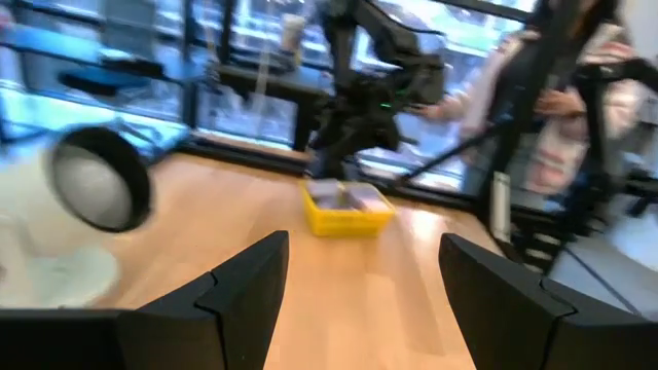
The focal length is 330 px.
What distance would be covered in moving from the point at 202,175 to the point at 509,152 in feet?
2.166

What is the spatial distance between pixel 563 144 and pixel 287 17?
1.191m

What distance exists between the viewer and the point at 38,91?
3225 mm

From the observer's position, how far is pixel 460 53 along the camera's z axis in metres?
3.296

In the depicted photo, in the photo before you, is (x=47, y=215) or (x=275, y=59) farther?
(x=275, y=59)

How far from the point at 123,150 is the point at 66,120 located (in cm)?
335.0

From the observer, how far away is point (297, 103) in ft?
3.646

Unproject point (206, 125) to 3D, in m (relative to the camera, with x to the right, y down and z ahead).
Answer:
(-1.018, -0.505, 2.684)

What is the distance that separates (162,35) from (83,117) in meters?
1.077

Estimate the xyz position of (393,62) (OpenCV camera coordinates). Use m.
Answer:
(0.104, -0.215, 0.566)

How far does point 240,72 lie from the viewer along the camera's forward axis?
1.131 metres

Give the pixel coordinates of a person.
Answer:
[576,103]

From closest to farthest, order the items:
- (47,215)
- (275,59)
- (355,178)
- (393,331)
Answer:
(47,215) < (393,331) < (355,178) < (275,59)

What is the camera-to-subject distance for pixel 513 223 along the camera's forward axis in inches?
31.25

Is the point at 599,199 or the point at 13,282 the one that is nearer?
the point at 13,282

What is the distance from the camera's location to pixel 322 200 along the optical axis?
0.588m

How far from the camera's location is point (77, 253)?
395 mm

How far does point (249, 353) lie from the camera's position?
0.240ft
